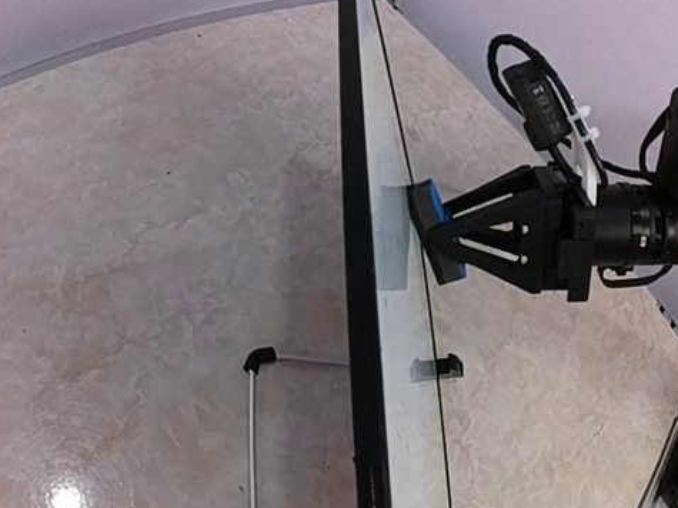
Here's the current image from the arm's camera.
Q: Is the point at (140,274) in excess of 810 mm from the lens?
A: nope
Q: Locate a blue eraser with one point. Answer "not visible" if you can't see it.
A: (430,224)
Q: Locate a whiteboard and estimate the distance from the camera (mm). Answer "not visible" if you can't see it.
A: (363,303), 94 mm
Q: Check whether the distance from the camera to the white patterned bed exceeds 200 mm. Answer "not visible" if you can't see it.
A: not visible
